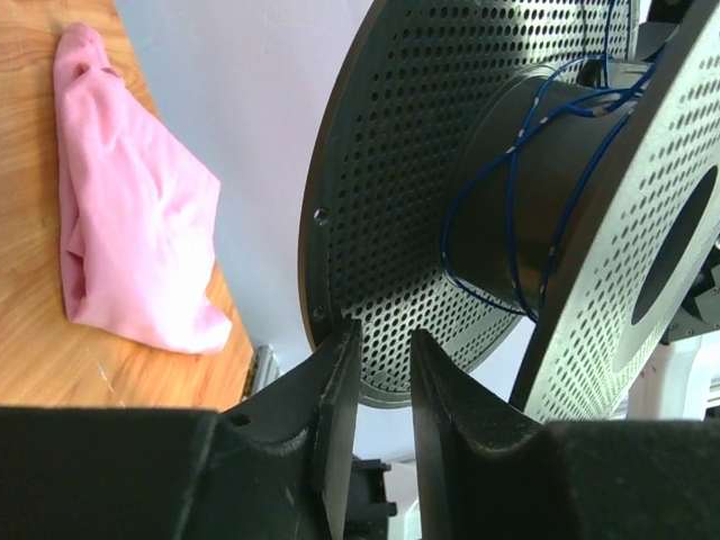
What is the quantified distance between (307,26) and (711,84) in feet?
1.893

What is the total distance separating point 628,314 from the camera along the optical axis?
0.441 feet

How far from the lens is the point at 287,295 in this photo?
0.734 m

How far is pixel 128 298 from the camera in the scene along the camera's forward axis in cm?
34.2

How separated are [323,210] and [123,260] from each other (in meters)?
0.265

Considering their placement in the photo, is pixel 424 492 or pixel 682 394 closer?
pixel 424 492

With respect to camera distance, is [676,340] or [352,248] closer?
[352,248]

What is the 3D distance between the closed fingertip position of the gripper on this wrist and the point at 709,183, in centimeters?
11.6

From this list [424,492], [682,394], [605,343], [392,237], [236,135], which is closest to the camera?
[424,492]

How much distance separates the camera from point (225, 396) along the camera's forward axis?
54.1 centimetres

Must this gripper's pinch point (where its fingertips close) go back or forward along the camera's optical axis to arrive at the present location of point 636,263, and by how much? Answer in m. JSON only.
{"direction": "back", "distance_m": 0.035}

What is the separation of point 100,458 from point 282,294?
0.706 meters

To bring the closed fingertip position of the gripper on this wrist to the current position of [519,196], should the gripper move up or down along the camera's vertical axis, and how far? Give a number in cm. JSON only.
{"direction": "up", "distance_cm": 4.3}

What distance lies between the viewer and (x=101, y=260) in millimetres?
320

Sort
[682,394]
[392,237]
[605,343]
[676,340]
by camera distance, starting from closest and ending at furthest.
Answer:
[605,343] → [392,237] → [676,340] → [682,394]

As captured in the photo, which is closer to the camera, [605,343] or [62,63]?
[605,343]

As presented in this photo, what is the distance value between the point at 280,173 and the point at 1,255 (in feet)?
1.357

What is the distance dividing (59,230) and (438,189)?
28.5 cm

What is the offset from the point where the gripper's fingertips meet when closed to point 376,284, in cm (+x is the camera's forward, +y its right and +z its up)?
(0.1, -0.2, 1.6)

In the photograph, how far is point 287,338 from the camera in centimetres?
76.3

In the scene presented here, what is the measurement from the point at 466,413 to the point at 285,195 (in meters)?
0.618

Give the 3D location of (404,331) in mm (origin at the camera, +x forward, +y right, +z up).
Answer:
(167, 15, -21)

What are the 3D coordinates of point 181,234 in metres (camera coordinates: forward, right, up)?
(0.462, -0.166, 0.033)

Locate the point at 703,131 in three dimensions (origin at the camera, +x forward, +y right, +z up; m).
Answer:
(0.105, 0.077, 0.031)

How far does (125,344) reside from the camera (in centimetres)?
37.4

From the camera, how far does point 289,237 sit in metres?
0.698

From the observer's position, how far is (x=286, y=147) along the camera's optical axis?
25.54 inches
